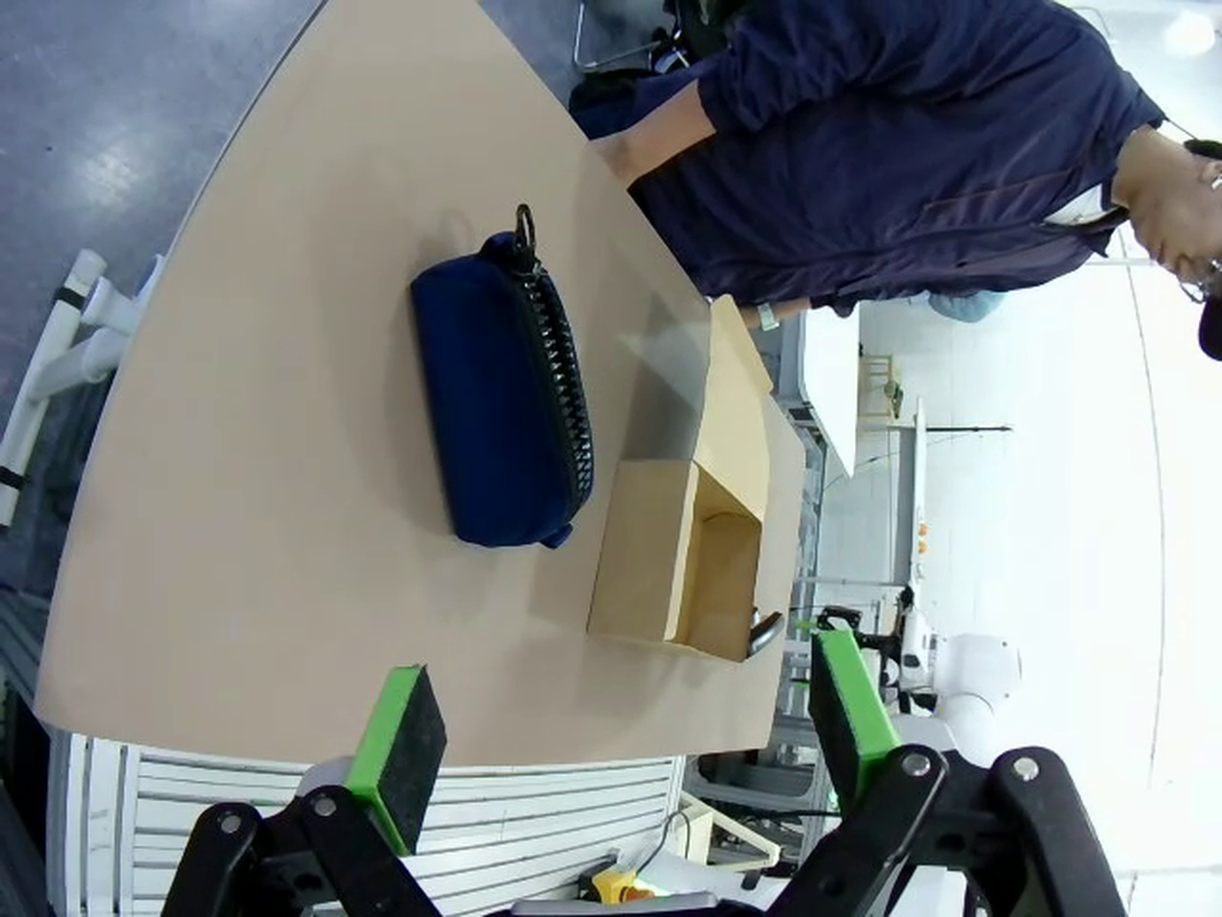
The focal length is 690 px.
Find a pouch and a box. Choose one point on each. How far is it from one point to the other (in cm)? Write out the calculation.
Pouch: at (499, 402), depth: about 46.1 cm
Box: at (648, 554), depth: about 66.5 cm
Difference across the image: about 17.0 cm
Depth difference = 66.5 - 46.1 = 20.4 cm
Total distance = sqrt(difference across the image^2 + depth difference^2) = sqrt(17.0^2 + 20.4^2) = 26.6 cm
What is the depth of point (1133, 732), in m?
3.05
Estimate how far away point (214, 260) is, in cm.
32.9
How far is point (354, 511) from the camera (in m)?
0.43
